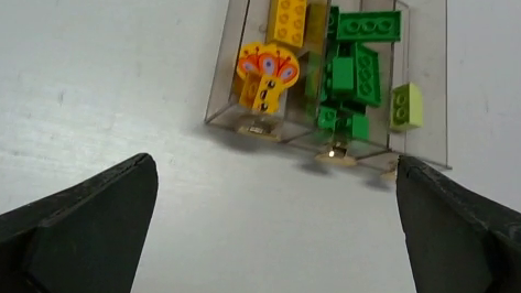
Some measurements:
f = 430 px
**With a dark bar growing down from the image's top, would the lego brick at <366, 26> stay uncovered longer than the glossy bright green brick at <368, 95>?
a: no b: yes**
a: no

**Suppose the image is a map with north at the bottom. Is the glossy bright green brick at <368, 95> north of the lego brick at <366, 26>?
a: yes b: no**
a: yes

